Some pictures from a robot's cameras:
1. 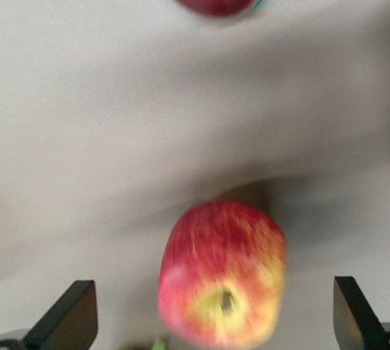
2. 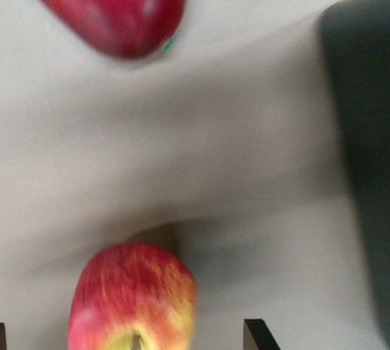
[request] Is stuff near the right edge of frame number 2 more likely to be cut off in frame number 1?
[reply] Yes
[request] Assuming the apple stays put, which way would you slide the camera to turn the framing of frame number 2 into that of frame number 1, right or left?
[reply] Left
